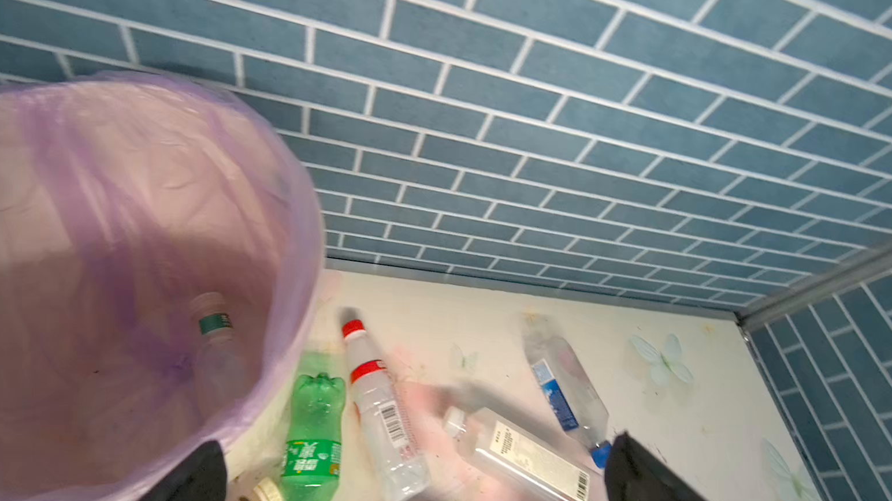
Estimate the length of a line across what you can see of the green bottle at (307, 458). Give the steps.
True size ≈ 5.6 cm
Edges: (286, 456), (340, 462)
Apparent size = √((340 − 286)² + (462 − 456)²) = 54 px
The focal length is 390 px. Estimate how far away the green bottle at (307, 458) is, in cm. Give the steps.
Distance from the camera = focal length × true size / apparent size = 390 × 5.6 / 54 = 40.4 cm
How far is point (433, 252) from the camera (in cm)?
61.5
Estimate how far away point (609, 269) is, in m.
0.67
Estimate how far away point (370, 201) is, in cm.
51.3
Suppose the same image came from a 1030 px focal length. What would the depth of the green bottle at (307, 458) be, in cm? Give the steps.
Distance from the camera = focal length × true size / apparent size = 1030 × 5.6 / 54 = 106.8 cm
